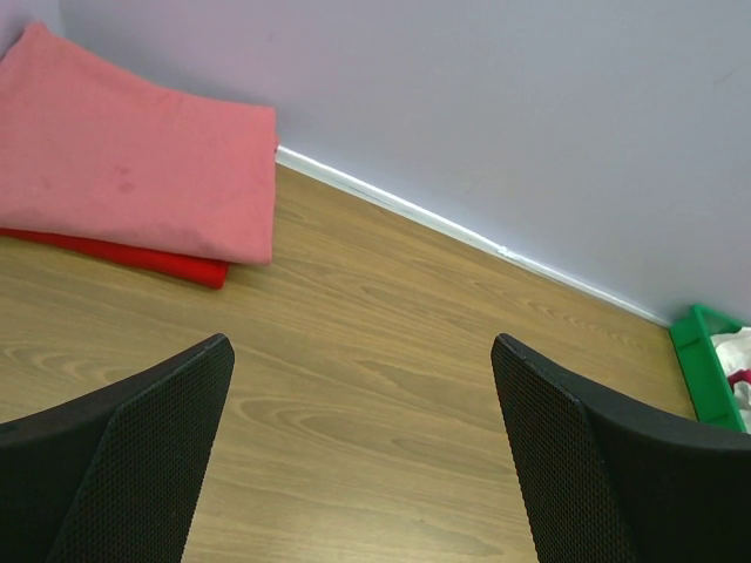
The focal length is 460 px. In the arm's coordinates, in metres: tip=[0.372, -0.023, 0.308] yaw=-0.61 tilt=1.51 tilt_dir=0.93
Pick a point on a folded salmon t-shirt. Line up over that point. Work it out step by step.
Folded salmon t-shirt: at (129, 164)
Where the gripper would land: (211, 503)
Gap right in the image ≈ -0.138 m
Gap up in the image ≈ 0.267 m
Image right, in the arm's axes = (cos(yaw), sin(yaw)) = (cos(-0.61), sin(-0.61)) = (0.820, -0.573)
Image up, in the arm's axes = (-sin(yaw), cos(yaw)) = (0.573, 0.820)
Move = gap right * image right + gap up * image up = -0.138 * (0.820, -0.573) + 0.267 * (0.573, 0.820) = (0.040, 0.298) m
New position = tip + move = (0.372, -0.023) + (0.040, 0.298) = (0.412, 0.275) m
Length of the move = sqrt(0.040^2 + 0.298^2) = 0.301 m
Lined up already (within 0.02 m)? 0.301 >= 0.02, so no
